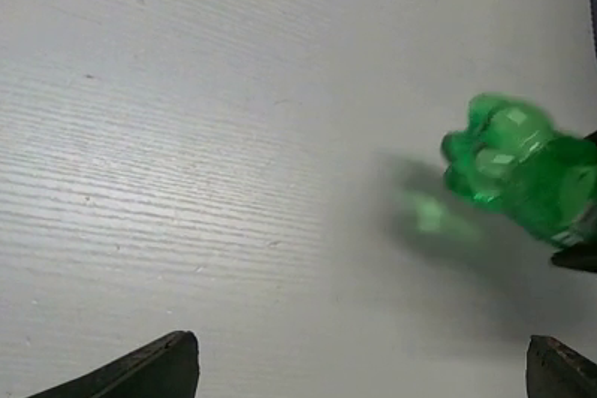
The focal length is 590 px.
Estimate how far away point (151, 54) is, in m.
0.303
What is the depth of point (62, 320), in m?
0.274
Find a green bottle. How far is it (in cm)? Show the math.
Pixel: (516, 168)
Edges: (526, 229), (579, 137)
Apparent size = √((579 - 526)² + (229 - 137)²) = 106 px
Real size ≈ 5.8 cm
Depth = focal length × real size / apparent size = 590 × 5.8 / 106 = 32.3 cm
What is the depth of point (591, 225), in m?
0.323
